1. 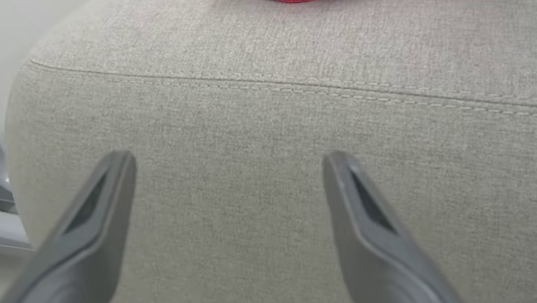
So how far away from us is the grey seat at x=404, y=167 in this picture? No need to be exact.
I'd say 27cm.

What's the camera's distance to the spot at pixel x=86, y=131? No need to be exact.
Close to 33cm.

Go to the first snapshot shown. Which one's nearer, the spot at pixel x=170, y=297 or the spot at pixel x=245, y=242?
The spot at pixel x=245, y=242 is in front.

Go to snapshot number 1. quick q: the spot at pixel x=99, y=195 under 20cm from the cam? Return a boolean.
true

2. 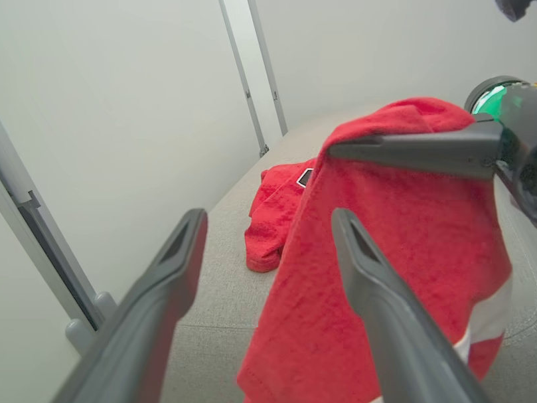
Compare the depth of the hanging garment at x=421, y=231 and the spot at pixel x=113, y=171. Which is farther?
The farther one is the spot at pixel x=113, y=171.

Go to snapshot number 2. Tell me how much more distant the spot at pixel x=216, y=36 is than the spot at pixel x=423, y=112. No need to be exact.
Approximately 109cm.

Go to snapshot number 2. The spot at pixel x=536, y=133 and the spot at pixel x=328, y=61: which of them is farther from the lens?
The spot at pixel x=328, y=61 is more distant.

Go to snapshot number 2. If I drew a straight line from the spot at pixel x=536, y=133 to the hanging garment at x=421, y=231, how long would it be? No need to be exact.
About 7cm.

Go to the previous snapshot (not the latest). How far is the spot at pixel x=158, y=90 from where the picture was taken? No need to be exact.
31cm or so.

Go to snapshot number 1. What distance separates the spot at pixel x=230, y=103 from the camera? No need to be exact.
30cm, roughly.

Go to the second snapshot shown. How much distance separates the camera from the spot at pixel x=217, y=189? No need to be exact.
That's 120cm.

